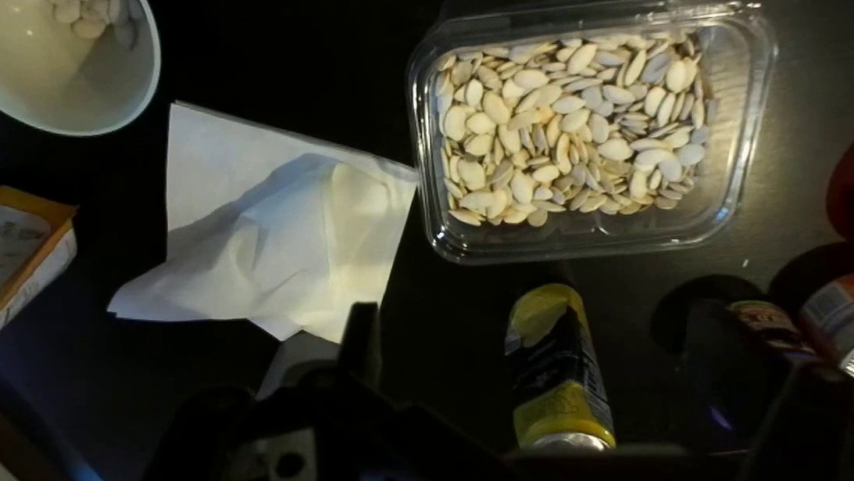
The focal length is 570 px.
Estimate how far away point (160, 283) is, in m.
0.412
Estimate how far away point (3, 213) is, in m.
0.387
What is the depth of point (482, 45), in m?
0.290
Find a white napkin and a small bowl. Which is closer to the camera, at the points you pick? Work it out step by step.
White napkin: at (290, 205), depth ≈ 38.5 cm
Small bowl: at (65, 82), depth ≈ 32.8 cm
Depths: 32.8 < 38.5
Answer: small bowl
